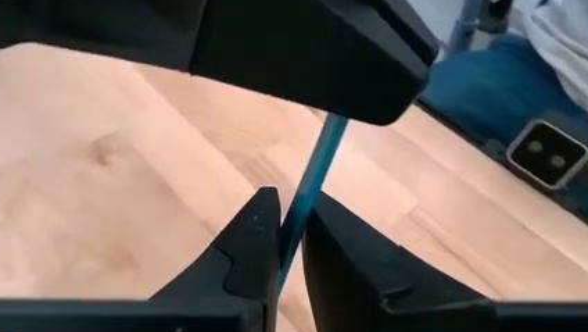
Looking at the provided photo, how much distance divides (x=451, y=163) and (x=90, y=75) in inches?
11.75

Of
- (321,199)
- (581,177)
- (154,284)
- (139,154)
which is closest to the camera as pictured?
(321,199)

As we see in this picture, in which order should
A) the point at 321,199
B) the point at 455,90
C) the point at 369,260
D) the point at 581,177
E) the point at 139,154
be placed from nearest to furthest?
the point at 369,260
the point at 321,199
the point at 139,154
the point at 581,177
the point at 455,90

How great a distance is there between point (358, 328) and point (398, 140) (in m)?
0.317

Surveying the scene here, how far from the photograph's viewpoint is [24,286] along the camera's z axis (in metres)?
0.229

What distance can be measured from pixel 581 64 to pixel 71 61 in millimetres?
756

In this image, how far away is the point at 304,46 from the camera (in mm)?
75

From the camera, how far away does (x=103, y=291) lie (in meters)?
0.237

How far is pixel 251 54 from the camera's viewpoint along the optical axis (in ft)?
0.253

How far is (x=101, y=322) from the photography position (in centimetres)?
3.5

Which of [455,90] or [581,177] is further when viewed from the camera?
[455,90]

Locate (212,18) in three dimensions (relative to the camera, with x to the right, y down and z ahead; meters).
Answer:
(-0.014, -0.025, 0.074)

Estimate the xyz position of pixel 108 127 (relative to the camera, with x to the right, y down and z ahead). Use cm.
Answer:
(-13.6, -2.8, 31.6)

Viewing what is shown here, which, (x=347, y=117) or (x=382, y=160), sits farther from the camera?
(x=382, y=160)

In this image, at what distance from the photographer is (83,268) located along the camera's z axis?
243 mm

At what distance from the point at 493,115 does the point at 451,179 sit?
421 mm

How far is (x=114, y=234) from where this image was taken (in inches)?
10.28

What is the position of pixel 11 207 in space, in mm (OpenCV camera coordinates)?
(-170, 26, 256)

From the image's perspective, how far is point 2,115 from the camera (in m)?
0.300

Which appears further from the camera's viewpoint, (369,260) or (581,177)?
(581,177)

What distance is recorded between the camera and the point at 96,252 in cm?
25.1

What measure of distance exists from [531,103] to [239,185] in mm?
614

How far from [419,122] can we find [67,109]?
0.287 m
